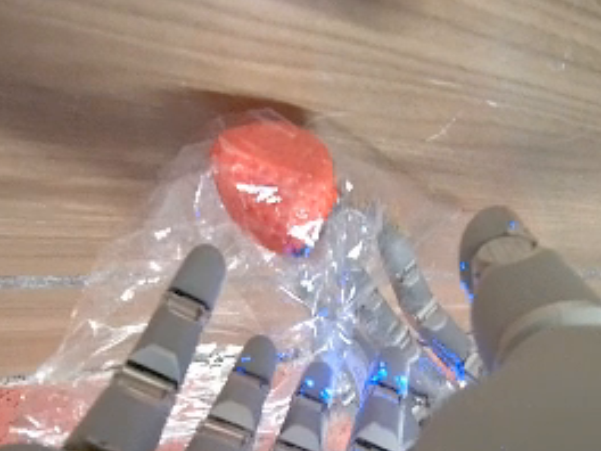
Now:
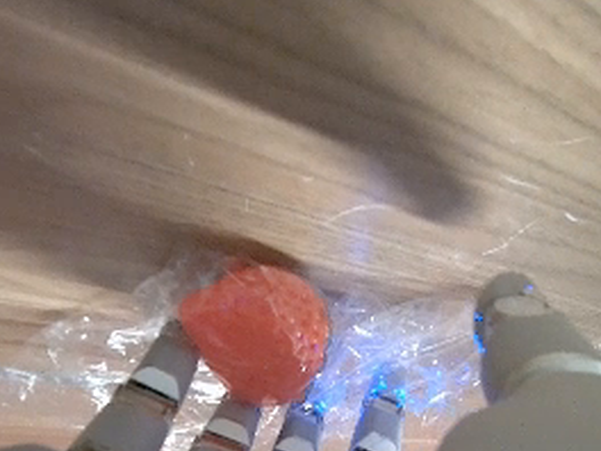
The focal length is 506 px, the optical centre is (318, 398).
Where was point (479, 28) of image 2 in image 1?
out of view
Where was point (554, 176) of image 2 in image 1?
[470, 75]
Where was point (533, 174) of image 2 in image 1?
[453, 76]
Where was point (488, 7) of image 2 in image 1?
out of view
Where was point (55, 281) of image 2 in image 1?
[84, 201]
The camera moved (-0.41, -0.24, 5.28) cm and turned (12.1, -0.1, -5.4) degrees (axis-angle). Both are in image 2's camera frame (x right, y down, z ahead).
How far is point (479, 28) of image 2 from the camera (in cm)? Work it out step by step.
Same point in image 1: out of view, so can't triangulate
Estimated depth ≈ 9.5 cm
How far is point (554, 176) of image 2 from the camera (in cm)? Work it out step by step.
Same point in image 1: (470, 75)
Lens distortion: small, but non-square pixels can throw off triangulation
Estimated depth ≈ 13.7 cm
